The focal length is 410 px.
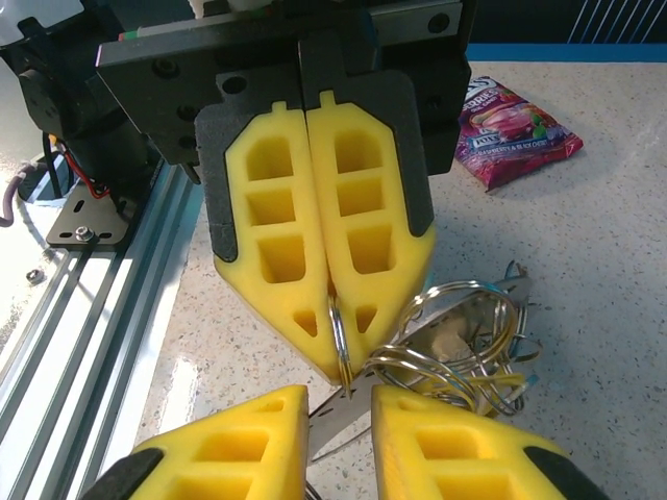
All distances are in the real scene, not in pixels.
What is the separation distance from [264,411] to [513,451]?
1.70 inches

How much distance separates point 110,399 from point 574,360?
329mm

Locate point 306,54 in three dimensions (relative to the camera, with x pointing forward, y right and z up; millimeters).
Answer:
(100, -7, 49)

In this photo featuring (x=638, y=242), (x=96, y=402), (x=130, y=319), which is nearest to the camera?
(x=96, y=402)

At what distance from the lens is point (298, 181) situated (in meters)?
0.095

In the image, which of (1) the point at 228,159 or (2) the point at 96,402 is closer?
(1) the point at 228,159

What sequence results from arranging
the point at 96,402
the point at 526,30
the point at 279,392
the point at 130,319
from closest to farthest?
1. the point at 279,392
2. the point at 96,402
3. the point at 130,319
4. the point at 526,30

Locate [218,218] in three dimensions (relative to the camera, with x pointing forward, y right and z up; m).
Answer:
(0.094, -0.027, 0.008)

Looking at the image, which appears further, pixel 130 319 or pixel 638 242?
pixel 638 242

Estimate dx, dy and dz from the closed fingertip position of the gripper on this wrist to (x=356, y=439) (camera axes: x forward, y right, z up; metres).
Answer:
(0.164, 0.012, -0.082)

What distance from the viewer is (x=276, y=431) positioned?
69mm

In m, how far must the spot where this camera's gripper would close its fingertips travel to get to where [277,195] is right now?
0.051

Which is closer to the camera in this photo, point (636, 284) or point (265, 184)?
point (265, 184)

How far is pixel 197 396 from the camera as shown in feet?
0.906

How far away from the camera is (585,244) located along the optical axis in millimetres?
360

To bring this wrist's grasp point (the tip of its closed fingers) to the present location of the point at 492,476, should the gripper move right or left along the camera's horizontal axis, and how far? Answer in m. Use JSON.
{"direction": "right", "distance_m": 0.021}

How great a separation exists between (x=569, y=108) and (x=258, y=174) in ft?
1.703

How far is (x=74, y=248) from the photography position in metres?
0.351

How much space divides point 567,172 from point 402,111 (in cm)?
39.7

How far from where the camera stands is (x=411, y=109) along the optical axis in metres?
0.096

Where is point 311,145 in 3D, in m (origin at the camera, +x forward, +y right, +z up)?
(0.096, -0.006, 0.026)

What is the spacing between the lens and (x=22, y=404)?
27.3cm

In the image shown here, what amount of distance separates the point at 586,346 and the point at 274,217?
0.293 m

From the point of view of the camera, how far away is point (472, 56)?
1.922 ft

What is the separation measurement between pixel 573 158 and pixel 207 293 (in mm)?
395

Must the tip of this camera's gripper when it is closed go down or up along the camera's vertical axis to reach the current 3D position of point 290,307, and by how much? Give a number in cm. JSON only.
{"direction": "up", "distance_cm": 2.3}

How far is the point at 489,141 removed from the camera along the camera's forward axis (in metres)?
0.404
